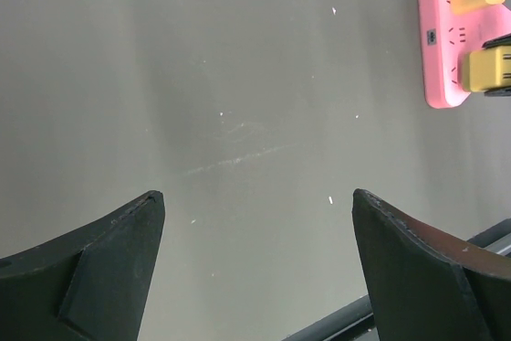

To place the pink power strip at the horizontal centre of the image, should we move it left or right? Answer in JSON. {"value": "left"}
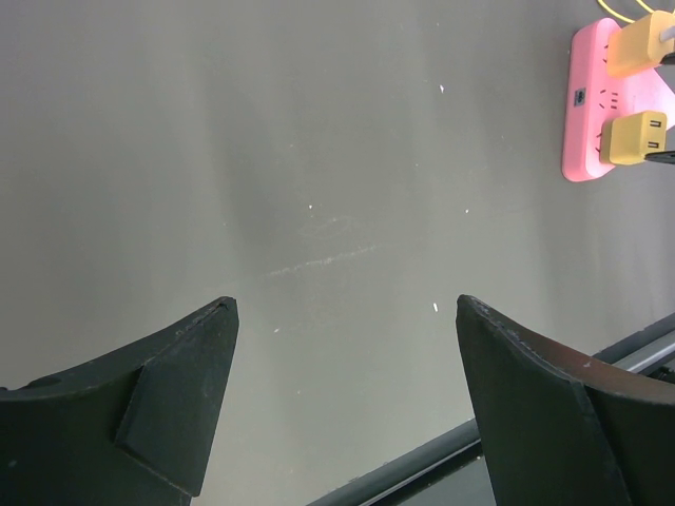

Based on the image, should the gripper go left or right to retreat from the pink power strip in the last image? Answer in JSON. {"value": "left"}
